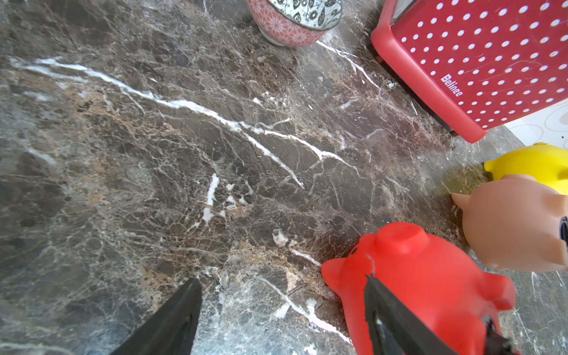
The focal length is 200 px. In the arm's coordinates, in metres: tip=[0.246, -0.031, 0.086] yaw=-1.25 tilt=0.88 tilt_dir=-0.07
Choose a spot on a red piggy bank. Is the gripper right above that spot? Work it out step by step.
Red piggy bank: at (424, 269)
Spot straight below the gripper: (240, 273)
Offset right in the image ≈ 0.099 m
Offset up in the image ≈ 0.005 m
Image right, in the arm's axes = (cos(yaw), sin(yaw)) = (cos(-1.25), sin(-1.25)) = (0.315, -0.949)
Image up, in the arm's axes = (-sin(yaw), cos(yaw)) = (0.949, 0.315)
Move = offset right * image right + offset up * image up = 0.099 * (0.315, -0.949) + 0.005 * (0.949, 0.315) = (0.036, -0.092) m
New position = tip + move = (0.246, -0.031) + (0.036, -0.092) = (0.282, -0.123) m
Distance to move = sqrt(0.036^2 + (-0.092)^2) = 0.099 m
Lined up (within 0.02 m)? 0.099 >= 0.02, so no
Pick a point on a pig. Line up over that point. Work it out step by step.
Pig: at (515, 226)
Spot straight below the gripper: (240, 273)
Offset right in the image ≈ 0.324 m
Offset up in the image ≈ 0.042 m
Image right, in the arm's axes = (cos(yaw), sin(yaw)) = (cos(-1.25), sin(-1.25)) = (0.315, -0.949)
Image up, in the arm's axes = (-sin(yaw), cos(yaw)) = (0.949, 0.315)
Move = offset right * image right + offset up * image up = 0.324 * (0.315, -0.949) + 0.042 * (0.949, 0.315) = (0.142, -0.294) m
New position = tip + move = (0.246, -0.031) + (0.142, -0.294) = (0.388, -0.325) m
Distance to move = sqrt(0.142^2 + (-0.294)^2) = 0.326 m
Lined up to begin with (within 0.02 m)? 0.326 >= 0.02, so no
